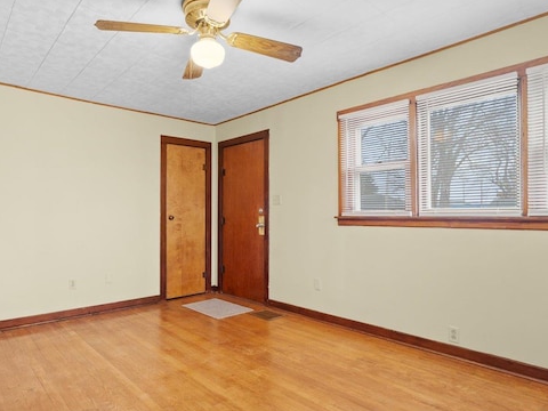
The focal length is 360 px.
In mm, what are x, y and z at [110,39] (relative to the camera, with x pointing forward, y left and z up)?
(2765, 1263, 1273)

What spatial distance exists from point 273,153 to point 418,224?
2.05m

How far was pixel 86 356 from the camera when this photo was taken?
2.88 m

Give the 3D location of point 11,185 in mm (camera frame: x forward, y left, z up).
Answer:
(3636, 2741, 208)

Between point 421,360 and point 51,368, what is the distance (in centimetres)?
290

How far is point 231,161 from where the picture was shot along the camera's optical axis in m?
5.28

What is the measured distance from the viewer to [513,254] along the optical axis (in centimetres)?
277

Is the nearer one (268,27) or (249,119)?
(268,27)

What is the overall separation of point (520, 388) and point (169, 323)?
3.05 metres

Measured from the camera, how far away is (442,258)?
10.2 feet

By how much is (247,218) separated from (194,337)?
1.98 meters

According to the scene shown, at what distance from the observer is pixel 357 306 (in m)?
3.67

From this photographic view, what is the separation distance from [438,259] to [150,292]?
3.46 meters

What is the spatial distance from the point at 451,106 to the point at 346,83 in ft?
3.64

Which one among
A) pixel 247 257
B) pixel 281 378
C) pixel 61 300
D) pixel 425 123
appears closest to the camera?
pixel 281 378

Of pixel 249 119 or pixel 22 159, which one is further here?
pixel 249 119

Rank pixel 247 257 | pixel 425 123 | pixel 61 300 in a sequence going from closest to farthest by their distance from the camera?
1. pixel 425 123
2. pixel 61 300
3. pixel 247 257

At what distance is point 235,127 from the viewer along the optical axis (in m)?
5.20

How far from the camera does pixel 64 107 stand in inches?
159

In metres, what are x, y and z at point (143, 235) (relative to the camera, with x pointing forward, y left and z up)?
(4.66, 1.72, -0.40)

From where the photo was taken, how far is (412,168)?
334 centimetres

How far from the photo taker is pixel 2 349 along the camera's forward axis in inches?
117

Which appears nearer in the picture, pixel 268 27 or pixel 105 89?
pixel 268 27
